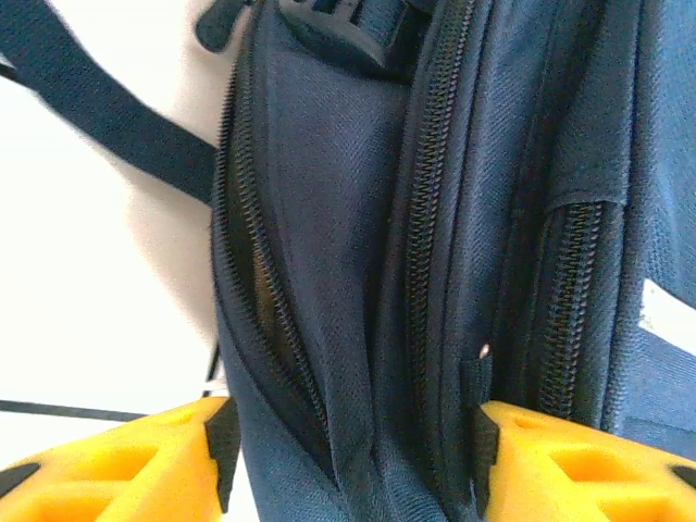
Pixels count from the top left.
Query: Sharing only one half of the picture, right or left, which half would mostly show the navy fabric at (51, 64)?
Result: Left
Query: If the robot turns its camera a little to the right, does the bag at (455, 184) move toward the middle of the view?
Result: Yes
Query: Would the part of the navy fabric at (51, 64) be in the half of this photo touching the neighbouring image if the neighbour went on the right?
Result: No
